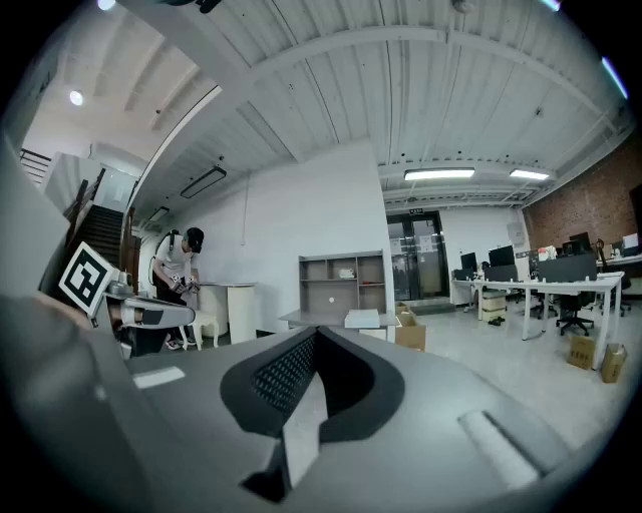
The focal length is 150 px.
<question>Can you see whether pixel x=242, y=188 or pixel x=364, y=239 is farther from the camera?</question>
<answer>It would be pixel x=242, y=188.</answer>
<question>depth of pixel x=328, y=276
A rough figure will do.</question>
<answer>It's about 5ft away.</answer>
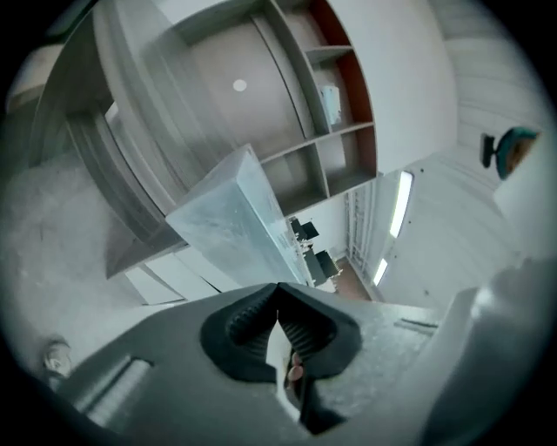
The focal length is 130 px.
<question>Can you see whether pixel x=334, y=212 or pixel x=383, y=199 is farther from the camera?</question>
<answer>It would be pixel x=334, y=212.</answer>
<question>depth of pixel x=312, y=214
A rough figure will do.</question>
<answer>It's about 13ft away.</answer>
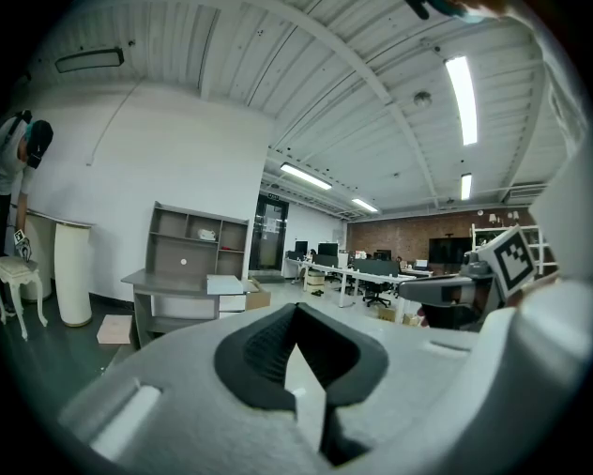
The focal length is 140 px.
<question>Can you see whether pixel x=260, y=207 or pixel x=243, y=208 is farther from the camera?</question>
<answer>It would be pixel x=260, y=207.</answer>
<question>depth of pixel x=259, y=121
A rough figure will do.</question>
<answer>It's about 5ft away.</answer>
